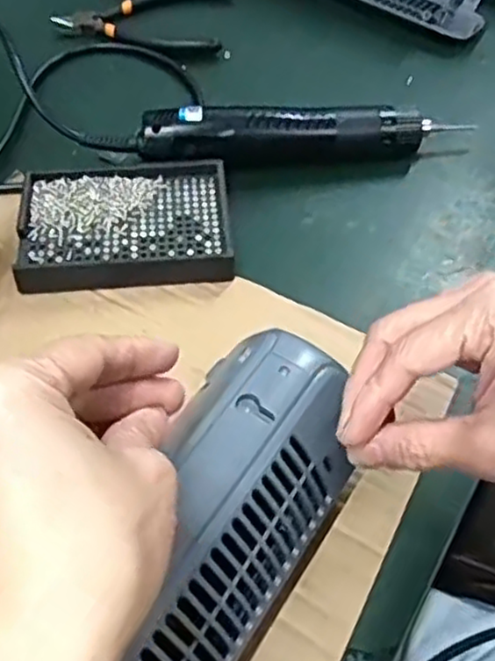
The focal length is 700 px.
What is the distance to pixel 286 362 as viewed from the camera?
321mm

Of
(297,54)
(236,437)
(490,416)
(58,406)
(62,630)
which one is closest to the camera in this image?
(62,630)

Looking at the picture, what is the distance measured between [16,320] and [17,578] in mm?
271

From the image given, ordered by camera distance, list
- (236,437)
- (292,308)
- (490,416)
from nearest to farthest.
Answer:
(490,416) < (236,437) < (292,308)

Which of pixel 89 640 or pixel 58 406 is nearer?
pixel 89 640

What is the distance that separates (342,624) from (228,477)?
101 mm

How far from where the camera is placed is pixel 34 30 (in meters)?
0.57

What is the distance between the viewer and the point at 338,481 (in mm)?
329

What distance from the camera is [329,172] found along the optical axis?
492 mm

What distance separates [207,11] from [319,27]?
97 mm

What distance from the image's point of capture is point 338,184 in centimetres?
49.0

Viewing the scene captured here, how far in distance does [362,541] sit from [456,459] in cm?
10.0

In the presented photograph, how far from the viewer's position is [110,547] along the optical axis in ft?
0.60

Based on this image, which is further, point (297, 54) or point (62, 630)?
point (297, 54)

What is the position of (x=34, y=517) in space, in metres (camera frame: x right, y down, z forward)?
(-0.055, 0.048, 0.181)

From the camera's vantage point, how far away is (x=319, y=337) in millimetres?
418

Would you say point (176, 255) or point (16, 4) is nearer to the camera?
point (176, 255)

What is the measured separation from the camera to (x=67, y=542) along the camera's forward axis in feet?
0.59

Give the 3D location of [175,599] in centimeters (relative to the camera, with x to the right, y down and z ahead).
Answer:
(-2.8, 10.1, 27.1)

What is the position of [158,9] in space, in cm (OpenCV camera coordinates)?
(-7.7, -28.0, 58.9)

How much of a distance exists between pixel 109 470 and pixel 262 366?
0.13 meters

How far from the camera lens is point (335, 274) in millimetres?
459

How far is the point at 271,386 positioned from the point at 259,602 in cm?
8.9
